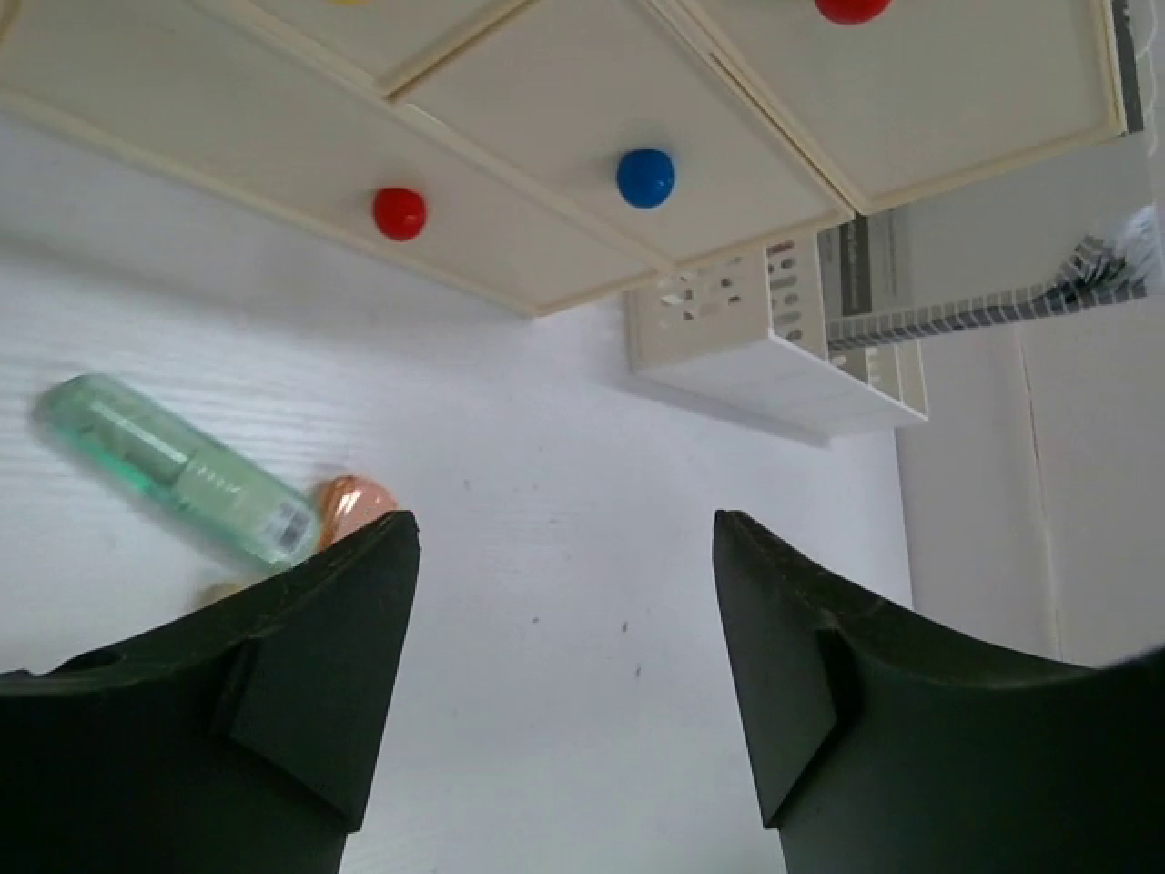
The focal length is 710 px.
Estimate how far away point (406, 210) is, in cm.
24.3
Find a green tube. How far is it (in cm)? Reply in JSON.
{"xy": [172, 463], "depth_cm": 20.6}
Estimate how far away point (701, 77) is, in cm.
19.0
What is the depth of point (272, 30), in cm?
16.9
